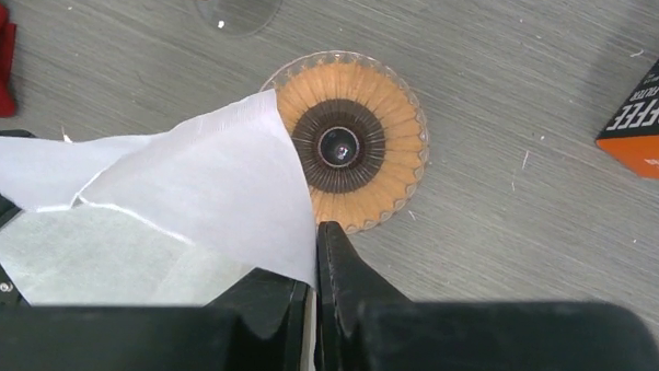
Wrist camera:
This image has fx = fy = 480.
How far is it, along the gripper's heading, from the fingertips to the orange cardboard filter box located at <652, 137>? [mm] Number only.
159
State the lateral offset of the orange cardboard filter box located at <652, 137> with respect to the gripper tips. [mm]
right 245
